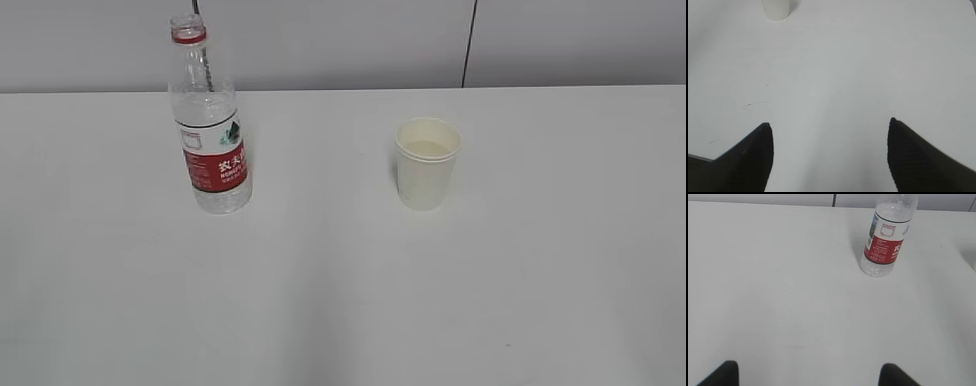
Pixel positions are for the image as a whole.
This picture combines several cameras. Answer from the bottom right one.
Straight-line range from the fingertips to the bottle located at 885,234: 37.9 cm.
